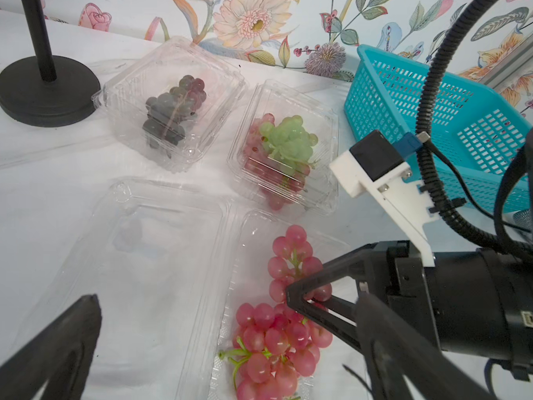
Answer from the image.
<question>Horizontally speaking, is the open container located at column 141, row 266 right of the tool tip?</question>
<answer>no</answer>
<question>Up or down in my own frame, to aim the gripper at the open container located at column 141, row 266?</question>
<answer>Down.</answer>
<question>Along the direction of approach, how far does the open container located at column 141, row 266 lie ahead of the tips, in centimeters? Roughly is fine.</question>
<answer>About 12 centimeters.</answer>
